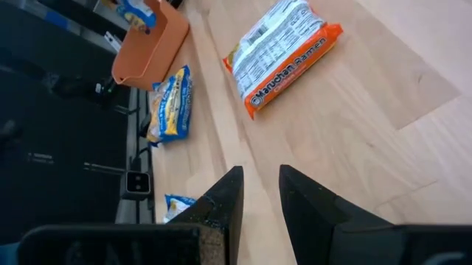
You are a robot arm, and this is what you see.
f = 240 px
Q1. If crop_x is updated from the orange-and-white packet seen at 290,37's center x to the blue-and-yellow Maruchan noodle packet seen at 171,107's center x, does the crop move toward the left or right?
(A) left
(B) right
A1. A

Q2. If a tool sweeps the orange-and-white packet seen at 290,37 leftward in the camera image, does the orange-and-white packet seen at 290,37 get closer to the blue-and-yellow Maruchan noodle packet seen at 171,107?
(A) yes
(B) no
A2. A

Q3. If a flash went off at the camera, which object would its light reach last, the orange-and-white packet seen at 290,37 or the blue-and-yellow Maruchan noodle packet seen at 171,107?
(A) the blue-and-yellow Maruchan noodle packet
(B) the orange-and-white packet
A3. A

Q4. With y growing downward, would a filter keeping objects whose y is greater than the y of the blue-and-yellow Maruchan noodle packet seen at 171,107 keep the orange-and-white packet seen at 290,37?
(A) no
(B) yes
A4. A

